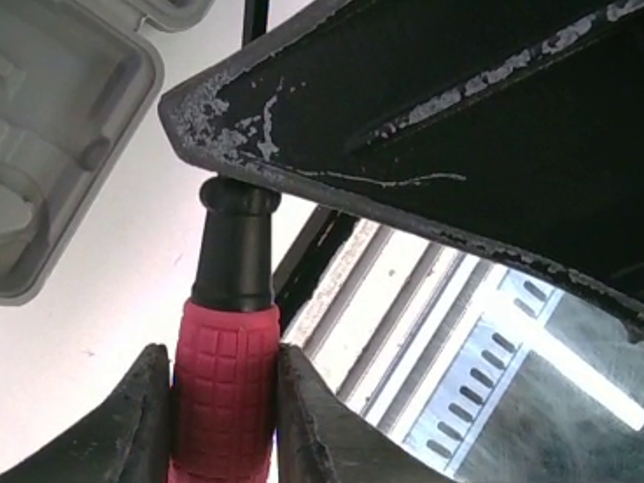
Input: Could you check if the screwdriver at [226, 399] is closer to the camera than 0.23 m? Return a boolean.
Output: true
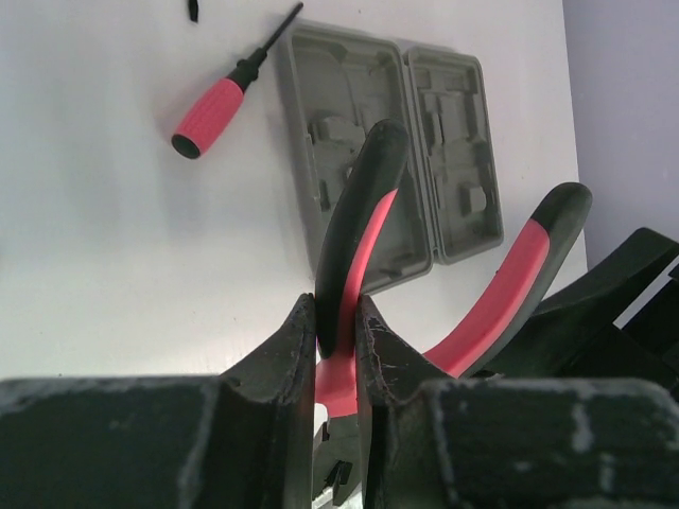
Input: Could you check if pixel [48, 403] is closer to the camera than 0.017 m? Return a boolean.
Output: false
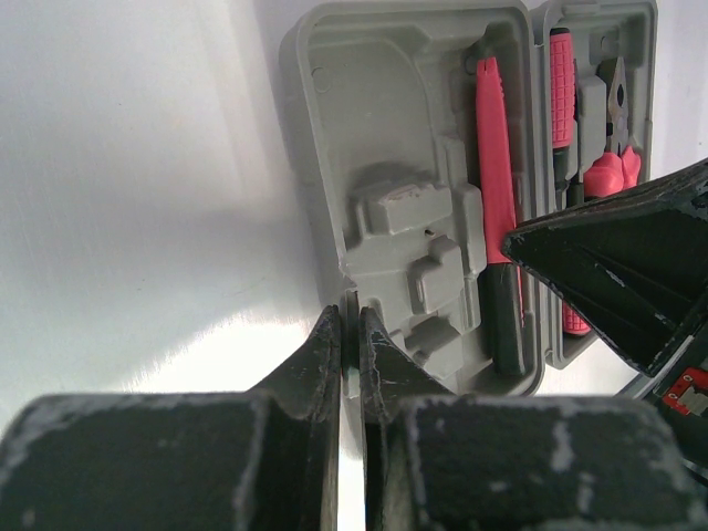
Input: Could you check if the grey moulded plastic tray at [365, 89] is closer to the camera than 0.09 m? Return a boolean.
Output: false
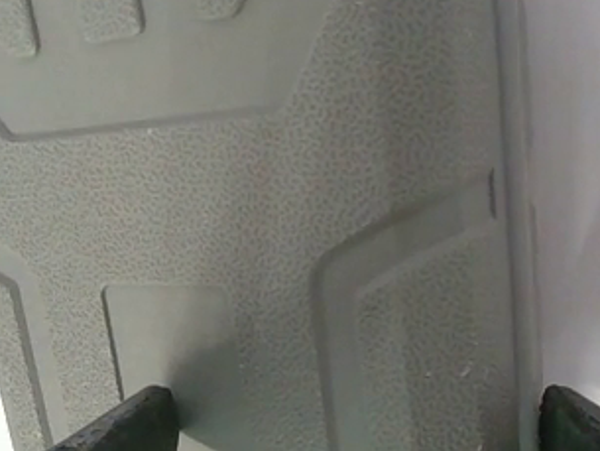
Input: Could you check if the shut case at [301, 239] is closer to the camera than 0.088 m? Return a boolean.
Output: false
